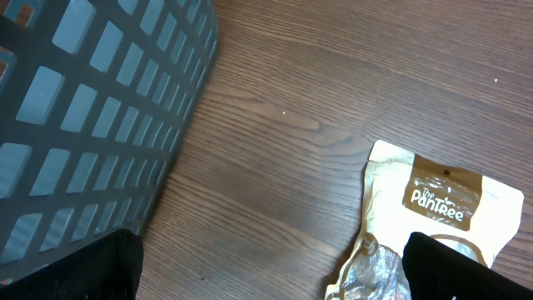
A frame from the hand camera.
Q1. In the gripper's own coordinates, how far up or down is the grey lattice basket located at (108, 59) from its approach axis?
(A) down by 2 inches (B) up by 2 inches
A1. B

Q2. The snack bag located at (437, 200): left or right of the hand?
(A) right (B) left
A2. A

Q3. How much farther forward along the tool axis is the snack bag than the fingertips?
(A) 12 inches (B) 6 inches
A3. B

Q4. Where's the grey lattice basket relative to the claw, left or right?
(A) right (B) left
A4. B

Q5. What's the approach distance from the fingertips to the grey lattice basket?
(A) 2 inches (B) 4 inches (C) 1 inch
A5. B

